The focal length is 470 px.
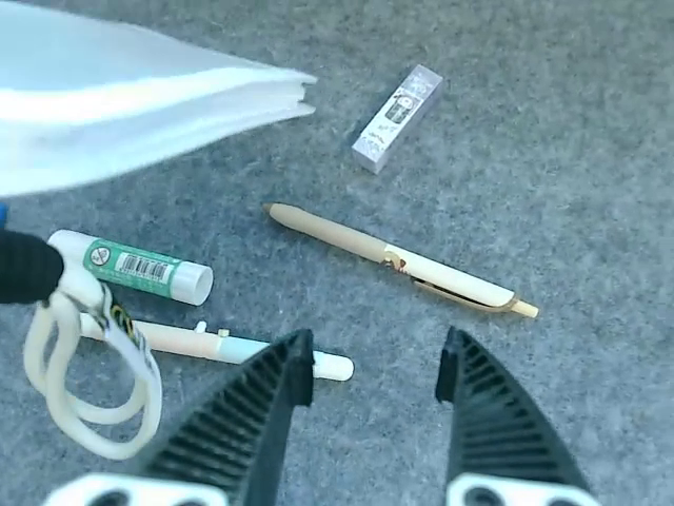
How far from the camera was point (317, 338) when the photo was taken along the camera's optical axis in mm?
230

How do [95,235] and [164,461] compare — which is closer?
[164,461]

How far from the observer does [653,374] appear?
0.216 metres

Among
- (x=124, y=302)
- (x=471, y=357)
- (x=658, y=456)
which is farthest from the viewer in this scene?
(x=124, y=302)

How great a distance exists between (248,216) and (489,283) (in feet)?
0.415

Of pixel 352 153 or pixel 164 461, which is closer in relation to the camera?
pixel 164 461

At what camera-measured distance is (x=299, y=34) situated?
0.914 feet

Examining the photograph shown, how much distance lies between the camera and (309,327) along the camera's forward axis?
23.1 cm

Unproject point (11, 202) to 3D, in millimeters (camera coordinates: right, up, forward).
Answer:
(-186, 28, 261)

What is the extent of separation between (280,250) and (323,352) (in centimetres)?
5.6

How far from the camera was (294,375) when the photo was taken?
0.114 m

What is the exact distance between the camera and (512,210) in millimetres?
241

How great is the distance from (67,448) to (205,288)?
0.321 feet

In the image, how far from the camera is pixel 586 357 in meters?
0.220

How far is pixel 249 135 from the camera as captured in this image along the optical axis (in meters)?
0.263

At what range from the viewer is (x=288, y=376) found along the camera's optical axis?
0.111 meters

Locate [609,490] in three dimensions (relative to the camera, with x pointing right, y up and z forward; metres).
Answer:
(0.112, -0.102, 0.205)

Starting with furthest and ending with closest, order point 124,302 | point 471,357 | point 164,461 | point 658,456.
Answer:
point 124,302 → point 658,456 → point 471,357 → point 164,461

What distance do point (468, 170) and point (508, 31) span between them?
9.0 cm

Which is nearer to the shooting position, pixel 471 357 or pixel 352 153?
pixel 471 357

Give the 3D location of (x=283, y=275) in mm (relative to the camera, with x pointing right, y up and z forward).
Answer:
(-33, -11, 239)

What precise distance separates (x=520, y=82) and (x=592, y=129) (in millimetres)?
45

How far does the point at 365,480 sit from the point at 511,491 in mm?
151
